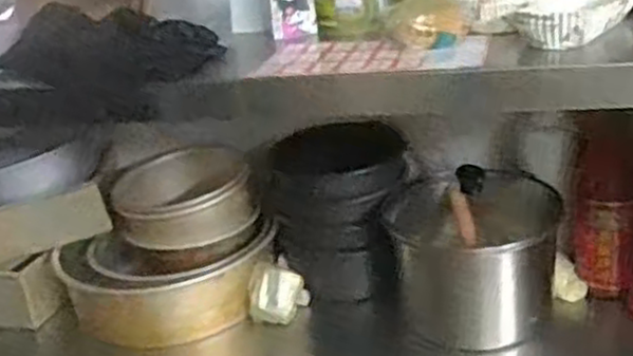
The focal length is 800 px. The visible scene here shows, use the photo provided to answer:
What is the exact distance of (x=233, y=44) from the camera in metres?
0.840

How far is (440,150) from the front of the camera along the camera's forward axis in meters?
0.944

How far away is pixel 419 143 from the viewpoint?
0.945 meters

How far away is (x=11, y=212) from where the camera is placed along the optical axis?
0.963 meters

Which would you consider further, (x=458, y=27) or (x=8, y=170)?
(x=8, y=170)

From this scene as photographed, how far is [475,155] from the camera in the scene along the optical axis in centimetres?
94.9

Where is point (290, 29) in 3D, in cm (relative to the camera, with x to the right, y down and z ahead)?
(-2.7, -15.5, 82.2)

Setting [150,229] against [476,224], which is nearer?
[476,224]

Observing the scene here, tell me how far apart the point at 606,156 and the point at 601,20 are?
21.1 cm

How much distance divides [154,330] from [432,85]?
417 mm

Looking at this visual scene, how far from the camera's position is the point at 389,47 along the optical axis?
2.438 feet

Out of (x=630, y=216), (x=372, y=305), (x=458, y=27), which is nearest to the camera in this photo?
(x=458, y=27)

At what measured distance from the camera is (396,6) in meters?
0.821

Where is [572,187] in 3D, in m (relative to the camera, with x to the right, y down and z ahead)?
(0.283, 0.011, 0.862)

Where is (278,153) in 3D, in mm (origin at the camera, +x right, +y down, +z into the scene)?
(-43, -29, 929)

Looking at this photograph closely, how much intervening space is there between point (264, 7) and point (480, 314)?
0.402 meters

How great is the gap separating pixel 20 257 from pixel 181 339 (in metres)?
0.223

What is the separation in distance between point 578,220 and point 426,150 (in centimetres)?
19.6

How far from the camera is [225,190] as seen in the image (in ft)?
3.154

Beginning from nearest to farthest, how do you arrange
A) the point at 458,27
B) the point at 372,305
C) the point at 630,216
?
the point at 458,27, the point at 630,216, the point at 372,305

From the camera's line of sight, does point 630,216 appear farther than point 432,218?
No

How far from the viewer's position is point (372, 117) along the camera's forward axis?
0.935m

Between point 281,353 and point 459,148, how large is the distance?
31.4cm
